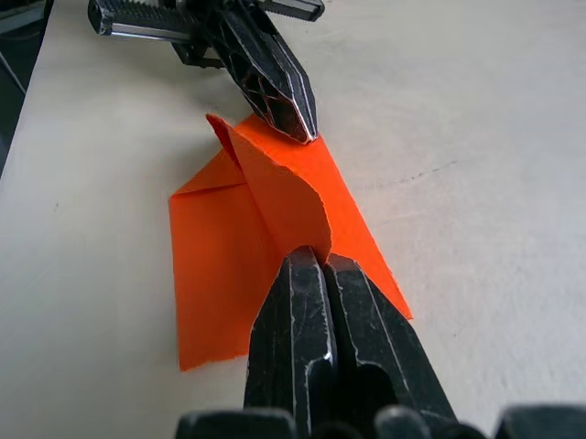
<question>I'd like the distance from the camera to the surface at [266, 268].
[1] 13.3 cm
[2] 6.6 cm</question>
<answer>1</answer>
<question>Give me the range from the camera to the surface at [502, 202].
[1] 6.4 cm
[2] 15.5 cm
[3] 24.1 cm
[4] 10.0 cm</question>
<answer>2</answer>
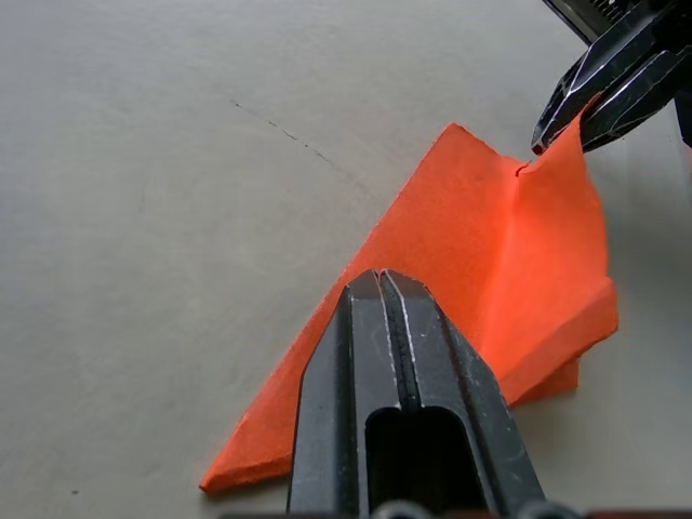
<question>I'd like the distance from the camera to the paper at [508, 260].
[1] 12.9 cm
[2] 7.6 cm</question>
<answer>1</answer>
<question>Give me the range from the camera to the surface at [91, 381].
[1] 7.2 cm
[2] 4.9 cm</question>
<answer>1</answer>
